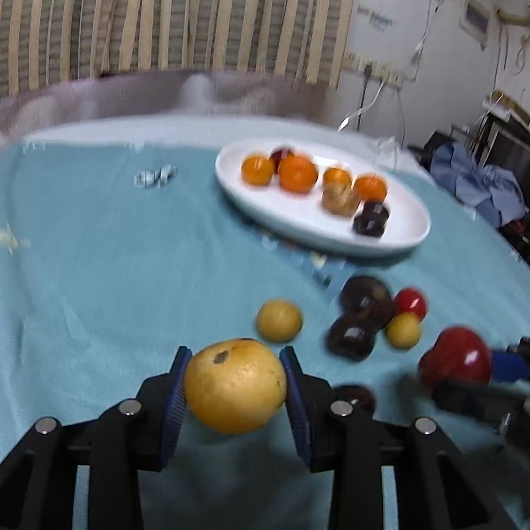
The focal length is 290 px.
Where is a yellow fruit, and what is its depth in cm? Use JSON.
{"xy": [235, 381], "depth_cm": 9.0}
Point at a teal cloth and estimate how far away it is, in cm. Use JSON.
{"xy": [116, 275], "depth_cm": 20.0}
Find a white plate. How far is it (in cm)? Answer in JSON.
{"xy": [410, 211], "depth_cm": 30.2}
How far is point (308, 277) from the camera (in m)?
0.222
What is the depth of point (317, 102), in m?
0.959
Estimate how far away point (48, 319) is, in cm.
15.9
